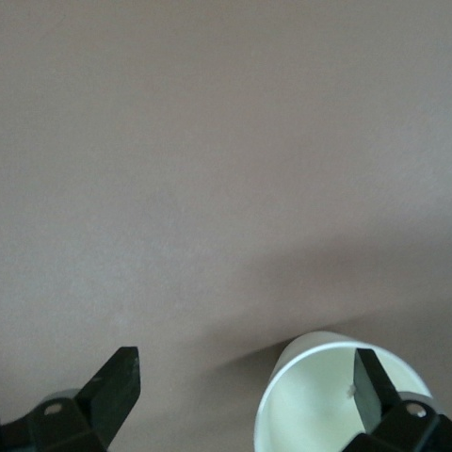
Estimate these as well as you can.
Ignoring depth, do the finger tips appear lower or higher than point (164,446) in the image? higher
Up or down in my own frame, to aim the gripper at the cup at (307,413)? down
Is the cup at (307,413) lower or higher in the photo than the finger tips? lower
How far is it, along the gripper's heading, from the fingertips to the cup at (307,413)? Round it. 2 in
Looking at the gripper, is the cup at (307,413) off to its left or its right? right
